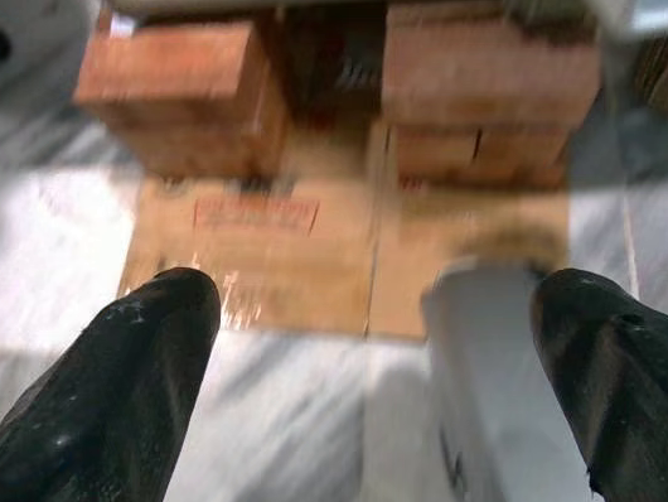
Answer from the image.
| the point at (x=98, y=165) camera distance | 82 cm |
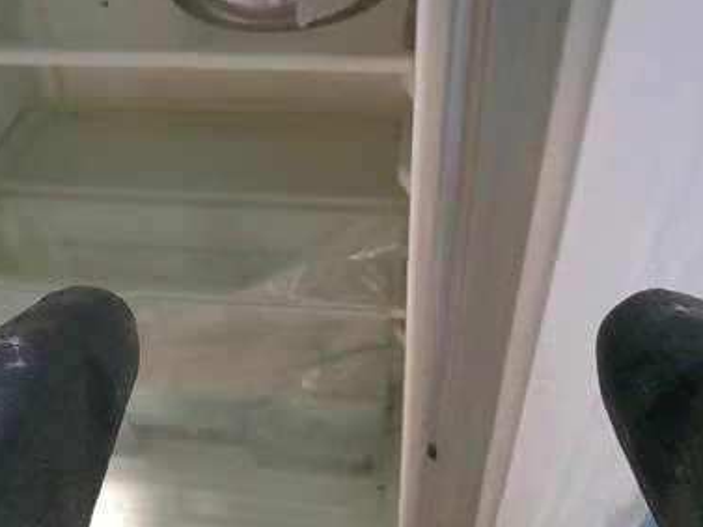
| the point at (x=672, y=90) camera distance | 19 cm |
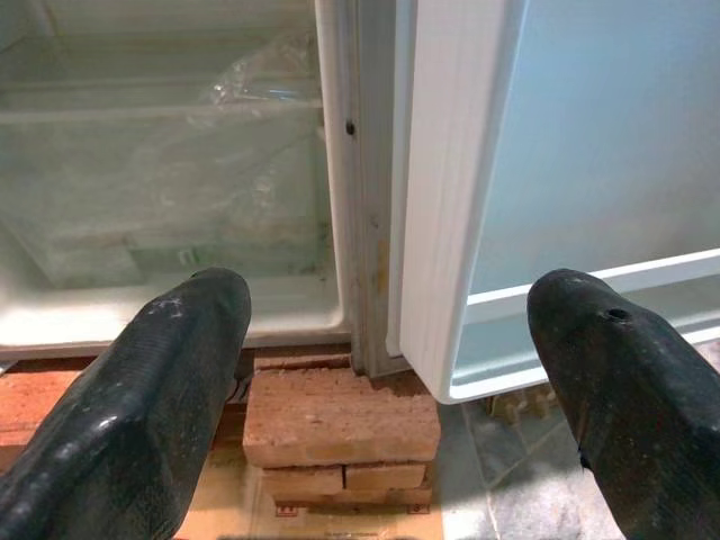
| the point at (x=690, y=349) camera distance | 7 cm |
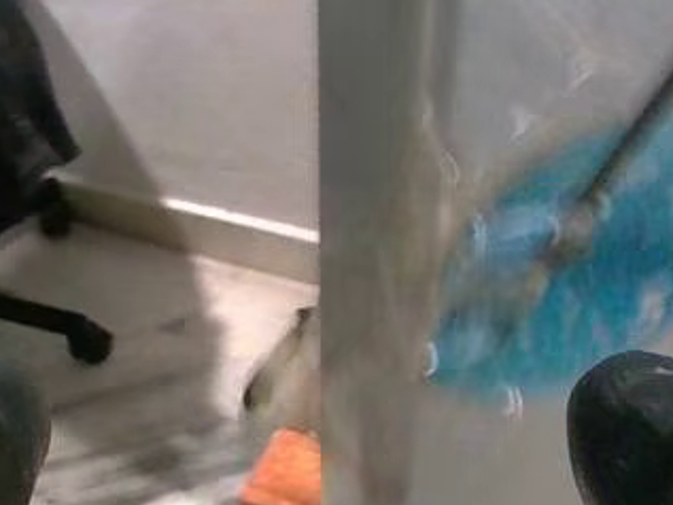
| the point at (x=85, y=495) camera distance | 99 cm |
